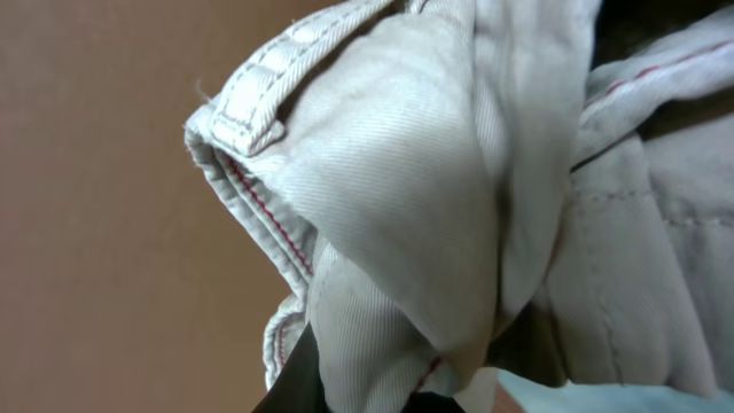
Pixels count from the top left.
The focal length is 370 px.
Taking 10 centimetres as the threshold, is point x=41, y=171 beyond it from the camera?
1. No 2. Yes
2
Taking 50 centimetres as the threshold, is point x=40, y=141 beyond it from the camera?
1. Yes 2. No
2
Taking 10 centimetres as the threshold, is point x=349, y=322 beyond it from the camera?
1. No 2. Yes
1
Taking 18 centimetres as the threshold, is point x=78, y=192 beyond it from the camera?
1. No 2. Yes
2
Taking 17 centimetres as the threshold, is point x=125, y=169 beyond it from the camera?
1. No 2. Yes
2
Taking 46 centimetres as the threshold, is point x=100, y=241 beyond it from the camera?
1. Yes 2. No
2
